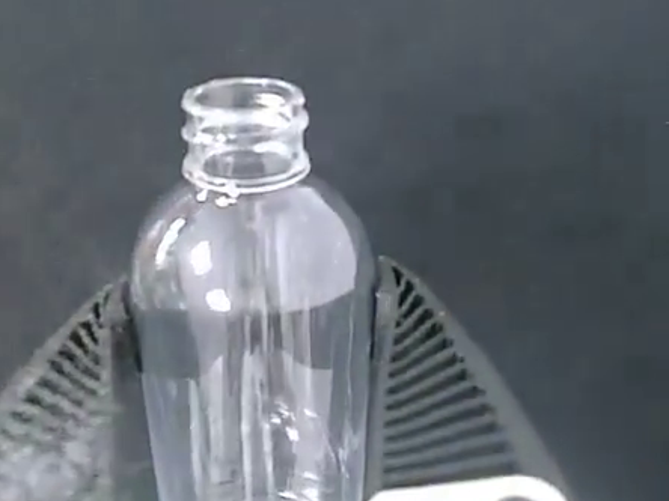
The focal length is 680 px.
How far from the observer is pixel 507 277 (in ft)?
0.835

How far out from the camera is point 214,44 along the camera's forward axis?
0.922 ft

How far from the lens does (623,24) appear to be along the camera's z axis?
0.916 ft

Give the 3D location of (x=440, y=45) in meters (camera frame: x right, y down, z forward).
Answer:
(0.043, -0.084, 0.279)

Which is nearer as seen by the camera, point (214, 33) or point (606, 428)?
point (606, 428)

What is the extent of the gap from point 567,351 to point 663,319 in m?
0.035

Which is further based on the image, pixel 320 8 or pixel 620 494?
pixel 320 8

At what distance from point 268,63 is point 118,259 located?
10.1 cm

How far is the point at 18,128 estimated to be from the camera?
0.896ft

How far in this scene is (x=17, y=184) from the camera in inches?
10.48

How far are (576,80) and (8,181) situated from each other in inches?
9.03

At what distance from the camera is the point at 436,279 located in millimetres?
254

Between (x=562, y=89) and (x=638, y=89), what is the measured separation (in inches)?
1.09

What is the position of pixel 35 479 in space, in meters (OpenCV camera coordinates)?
(-0.037, 0.029, 0.085)

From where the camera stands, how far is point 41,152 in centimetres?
27.0

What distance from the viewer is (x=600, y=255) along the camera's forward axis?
0.840ft
